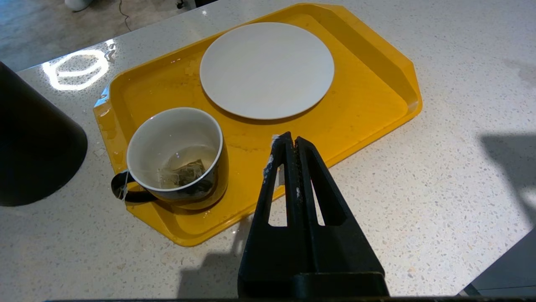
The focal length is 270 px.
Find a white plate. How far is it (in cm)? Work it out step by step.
Location: (266, 69)
Opposite edges: (199, 71), (334, 71)
Size in pixels = 334 - 199 = 135 px
Actual size: about 20.2 cm
Distance = focal length * actual size / size in pixels = 270 * 20.2 / 135 = 40.4 cm
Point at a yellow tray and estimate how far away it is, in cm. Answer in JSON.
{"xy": [369, 104], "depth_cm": 40.1}
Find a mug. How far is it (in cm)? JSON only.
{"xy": [177, 157], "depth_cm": 31.5}
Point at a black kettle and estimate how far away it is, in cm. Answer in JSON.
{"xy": [35, 142], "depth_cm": 30.0}
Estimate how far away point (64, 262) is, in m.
0.30
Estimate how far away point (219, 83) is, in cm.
40.6
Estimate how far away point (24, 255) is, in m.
0.30
